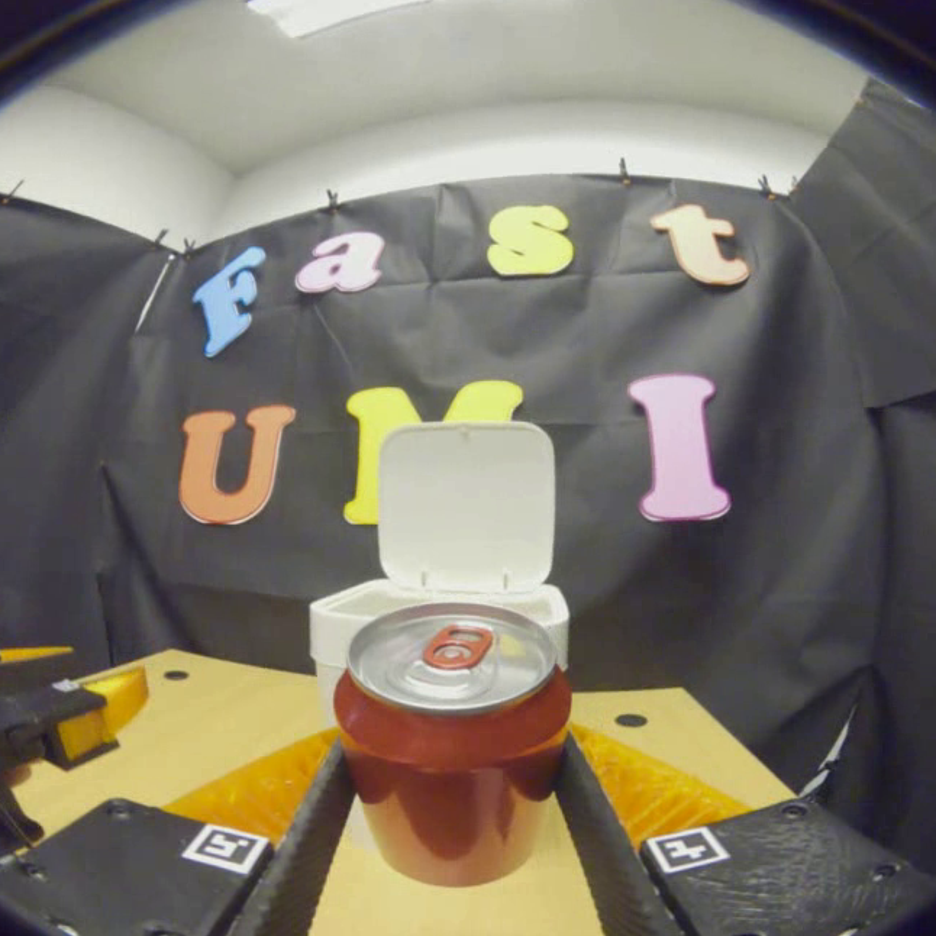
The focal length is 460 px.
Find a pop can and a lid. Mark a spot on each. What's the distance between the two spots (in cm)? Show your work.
Pop can: at (452, 691), depth ~ 10.8 cm
Lid: at (465, 471), depth ~ 50.0 cm
Difference in the image plane ~ 11.7 cm
Depth difference = 50.0 - 10.8 = 39.2 cm
Straight-line distance = sqrt(difference in the image plane**2 + depth difference**2) = sqrt(11.7**2 + 39.2**2) = 40.9 cm
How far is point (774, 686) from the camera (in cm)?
69.7
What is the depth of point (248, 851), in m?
0.058
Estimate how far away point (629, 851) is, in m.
0.064
